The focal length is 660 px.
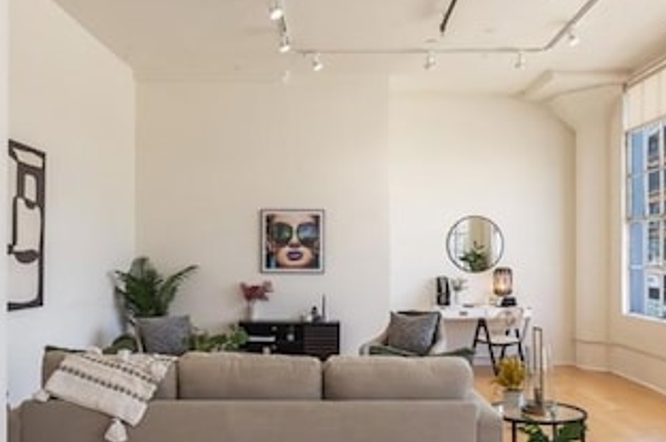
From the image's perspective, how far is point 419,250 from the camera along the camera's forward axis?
302 inches

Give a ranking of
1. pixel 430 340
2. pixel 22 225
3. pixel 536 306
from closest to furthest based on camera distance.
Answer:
pixel 22 225
pixel 430 340
pixel 536 306

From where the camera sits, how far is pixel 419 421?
2712 mm

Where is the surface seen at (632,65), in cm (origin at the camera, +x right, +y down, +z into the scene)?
(300, -155, 664)

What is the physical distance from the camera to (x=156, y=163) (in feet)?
22.2

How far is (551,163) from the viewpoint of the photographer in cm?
775

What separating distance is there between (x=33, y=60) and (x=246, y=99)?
2.58m

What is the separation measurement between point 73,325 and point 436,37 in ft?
12.5

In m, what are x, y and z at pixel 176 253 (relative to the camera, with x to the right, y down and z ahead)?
(-1.60, 0.33, 6.71)

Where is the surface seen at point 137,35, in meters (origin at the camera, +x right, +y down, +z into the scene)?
(-1.62, -1.54, 5.57)

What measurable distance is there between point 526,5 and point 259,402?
365 centimetres

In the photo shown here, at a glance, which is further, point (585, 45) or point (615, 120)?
point (615, 120)

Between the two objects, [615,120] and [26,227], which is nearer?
[26,227]

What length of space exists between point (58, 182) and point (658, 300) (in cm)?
571

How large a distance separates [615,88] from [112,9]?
5.06 m

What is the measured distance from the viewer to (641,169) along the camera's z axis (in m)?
6.99

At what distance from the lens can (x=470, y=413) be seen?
2712 mm

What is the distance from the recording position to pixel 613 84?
22.8 ft

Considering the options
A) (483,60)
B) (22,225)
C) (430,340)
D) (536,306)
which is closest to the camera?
(22,225)

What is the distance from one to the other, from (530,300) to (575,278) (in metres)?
0.57

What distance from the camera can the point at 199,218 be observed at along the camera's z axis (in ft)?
22.1

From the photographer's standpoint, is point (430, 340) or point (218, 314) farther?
point (218, 314)

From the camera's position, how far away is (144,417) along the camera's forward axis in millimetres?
2719
